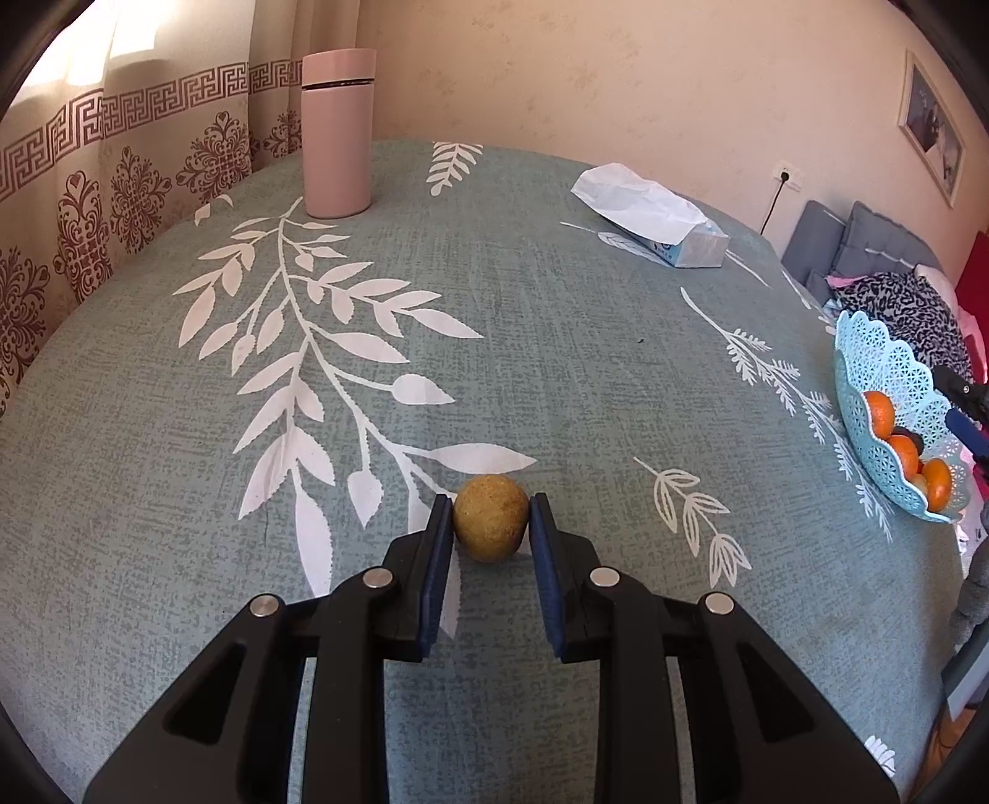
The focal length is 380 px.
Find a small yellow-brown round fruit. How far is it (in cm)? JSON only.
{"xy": [492, 517], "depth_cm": 11.0}
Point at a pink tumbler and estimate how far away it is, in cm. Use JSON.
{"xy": [337, 133], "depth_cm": 23.9}
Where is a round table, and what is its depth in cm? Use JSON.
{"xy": [557, 297], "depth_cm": 24.5}
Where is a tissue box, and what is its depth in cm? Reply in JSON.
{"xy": [656, 220], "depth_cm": 29.5}
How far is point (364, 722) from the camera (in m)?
0.040
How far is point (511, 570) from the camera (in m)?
0.127
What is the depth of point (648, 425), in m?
0.184
